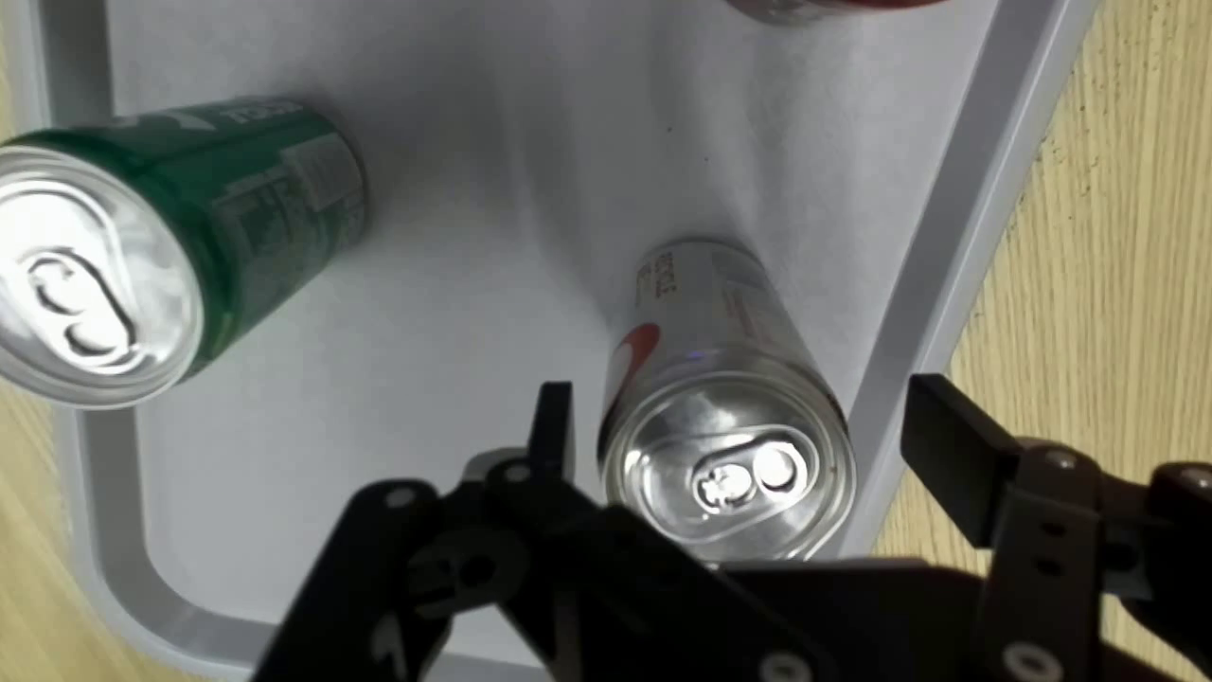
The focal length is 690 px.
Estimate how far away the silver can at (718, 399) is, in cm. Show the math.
Real span ≈ 4.8 cm
Edge pixels: (607, 406), (833, 393)
Apparent span = √((833 − 607)² + (406 − 393)²) = 226 px
Depth = focal length × real span / apparent span = 690 × 4.8 / 226 = 14.7 cm
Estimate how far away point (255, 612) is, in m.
0.30
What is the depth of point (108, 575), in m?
0.28
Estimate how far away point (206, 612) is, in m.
0.30
